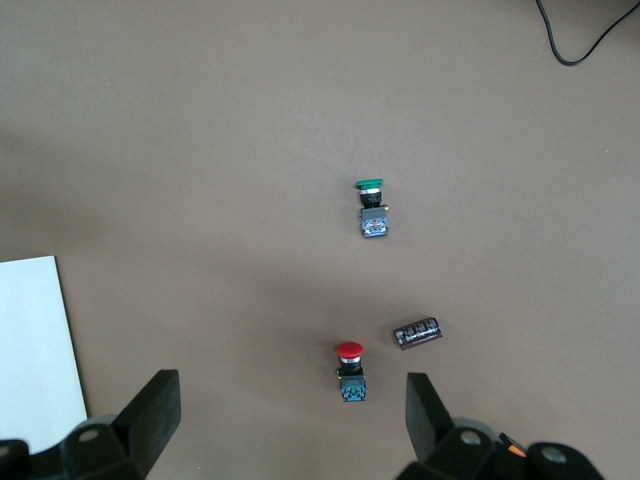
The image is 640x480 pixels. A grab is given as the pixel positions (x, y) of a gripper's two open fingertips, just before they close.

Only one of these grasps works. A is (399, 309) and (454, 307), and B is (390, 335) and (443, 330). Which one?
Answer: B

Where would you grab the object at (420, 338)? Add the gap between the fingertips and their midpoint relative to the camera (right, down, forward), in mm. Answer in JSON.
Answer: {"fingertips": [[411, 315], [422, 345]], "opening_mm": 48, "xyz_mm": [137, 129, 560]}

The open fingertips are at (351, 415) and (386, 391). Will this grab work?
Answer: No

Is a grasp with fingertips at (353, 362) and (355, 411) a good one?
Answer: No

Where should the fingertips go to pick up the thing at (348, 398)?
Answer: [[330, 369], [369, 367]]

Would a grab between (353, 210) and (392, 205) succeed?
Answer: Yes

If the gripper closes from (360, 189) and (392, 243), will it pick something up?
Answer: No

